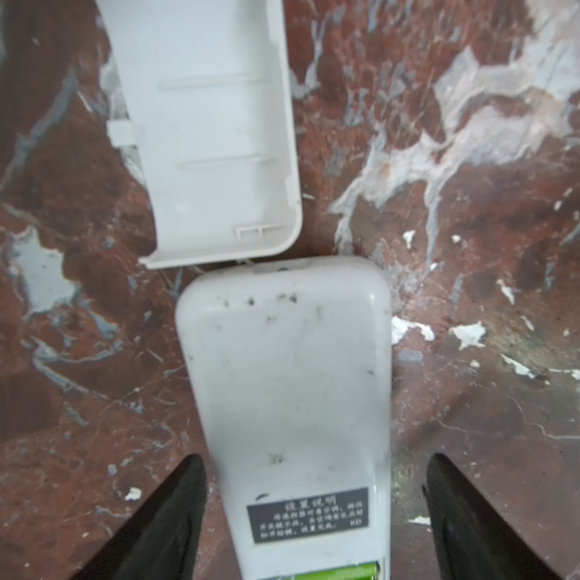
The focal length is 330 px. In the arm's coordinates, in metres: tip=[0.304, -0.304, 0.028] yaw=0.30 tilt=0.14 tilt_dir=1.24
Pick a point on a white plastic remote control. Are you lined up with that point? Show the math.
White plastic remote control: pixel (286, 392)
Spot straight below the gripper: (314, 475)
Offset right in the picture ≈ -0.007 m
Offset up in the picture ≈ 0.027 m
Picture right, in the arm's axes = (cos(yaw), sin(yaw)) = (cos(0.30), sin(0.30)) = (0.955, 0.296)
Picture up, in the arm's axes = (-sin(yaw), cos(yaw)) = (-0.296, 0.955)
Move = offset right * picture right + offset up * picture up = -0.007 * (0.955, 0.296) + 0.027 * (-0.296, 0.955) = (-0.015, 0.024) m
Goal = tip + move = (0.304, -0.304) + (-0.015, 0.024) = (0.289, -0.280) m
Length of the move = sqrt((-0.015)^2 + 0.024^2) = 0.028 m
Lined up (within 0.02 m)? 0.028 >= 0.02, so no
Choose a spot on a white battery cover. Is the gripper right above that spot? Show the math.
White battery cover: pixel (216, 126)
Spot straight below the gripper: (314, 475)
Offset right in the picture ≈ -0.021 m
Offset up in the picture ≈ 0.087 m
Picture right, in the arm's axes = (cos(yaw), sin(yaw)) = (cos(0.30), sin(0.30)) = (0.955, 0.296)
Picture up, in the arm's axes = (-sin(yaw), cos(yaw)) = (-0.296, 0.955)
Move = offset right * picture right + offset up * picture up = -0.021 * (0.955, 0.296) + 0.087 * (-0.296, 0.955) = (-0.046, 0.077) m
Goal = tip + move = (0.304, -0.304) + (-0.046, 0.077) = (0.258, -0.227) m
Length of the move = sqrt((-0.046)^2 + 0.077^2) = 0.090 m
Lined up (within 0.02 m)? 0.090 >= 0.02, so no
